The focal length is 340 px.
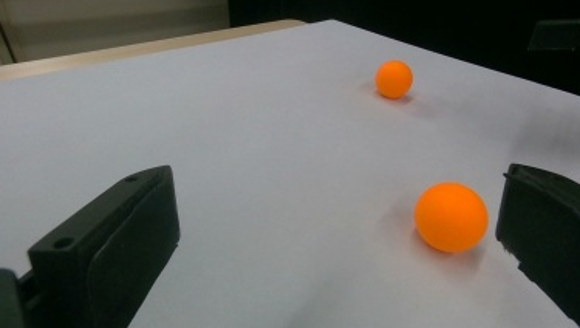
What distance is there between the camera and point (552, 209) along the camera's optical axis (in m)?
0.07

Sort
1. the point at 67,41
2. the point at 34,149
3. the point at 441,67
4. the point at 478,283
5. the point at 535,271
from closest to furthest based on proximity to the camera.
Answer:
the point at 535,271 < the point at 478,283 < the point at 34,149 < the point at 441,67 < the point at 67,41

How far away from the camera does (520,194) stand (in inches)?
2.90

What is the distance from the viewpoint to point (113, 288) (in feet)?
0.21

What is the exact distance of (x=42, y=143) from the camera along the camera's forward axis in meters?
0.26

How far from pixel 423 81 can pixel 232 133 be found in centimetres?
26.4

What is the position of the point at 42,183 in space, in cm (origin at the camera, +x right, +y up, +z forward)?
(-16.0, -1.2, 22.2)

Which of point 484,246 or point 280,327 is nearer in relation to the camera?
point 280,327

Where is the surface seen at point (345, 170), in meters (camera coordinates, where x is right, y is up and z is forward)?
(0.043, -0.005, 0.255)

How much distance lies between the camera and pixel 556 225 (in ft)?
0.21

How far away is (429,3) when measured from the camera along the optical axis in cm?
84.3

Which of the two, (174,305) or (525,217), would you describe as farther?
(174,305)

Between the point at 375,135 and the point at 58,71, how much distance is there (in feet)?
1.07

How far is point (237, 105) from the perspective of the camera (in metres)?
0.32

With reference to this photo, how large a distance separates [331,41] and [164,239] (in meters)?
0.49

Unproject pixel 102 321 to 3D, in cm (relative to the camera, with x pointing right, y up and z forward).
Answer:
(-3.3, -2.8, 6.2)

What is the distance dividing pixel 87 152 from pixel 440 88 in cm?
37.2

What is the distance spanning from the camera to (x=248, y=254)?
189 millimetres

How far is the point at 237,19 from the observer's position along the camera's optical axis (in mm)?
1381

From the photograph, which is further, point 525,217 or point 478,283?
point 478,283

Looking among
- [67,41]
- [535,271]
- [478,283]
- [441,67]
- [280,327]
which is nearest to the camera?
[535,271]

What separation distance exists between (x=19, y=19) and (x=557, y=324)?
159.1cm

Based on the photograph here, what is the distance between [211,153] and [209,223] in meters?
0.07
